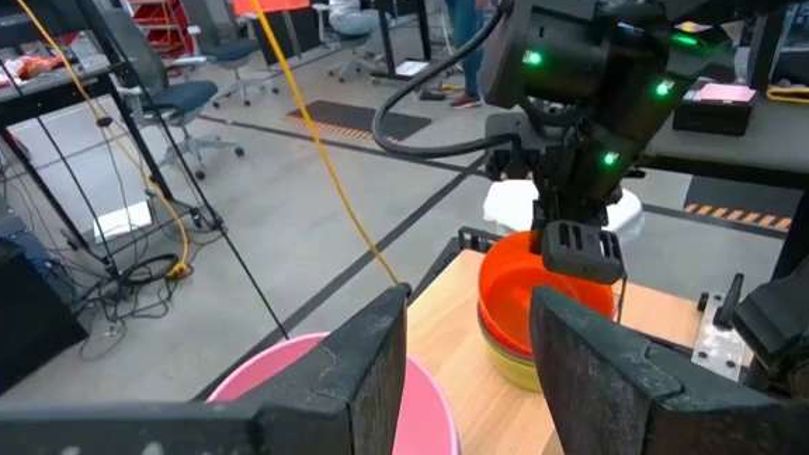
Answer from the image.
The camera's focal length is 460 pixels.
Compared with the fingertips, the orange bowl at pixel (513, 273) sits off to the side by 2.4 inches to the right.
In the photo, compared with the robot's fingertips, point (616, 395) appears lower.
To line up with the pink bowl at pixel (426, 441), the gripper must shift left.
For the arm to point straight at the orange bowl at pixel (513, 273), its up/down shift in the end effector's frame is 5.0 inches down.
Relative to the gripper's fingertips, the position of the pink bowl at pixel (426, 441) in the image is lower.
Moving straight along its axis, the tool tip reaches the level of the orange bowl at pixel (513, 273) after 11.2 inches.
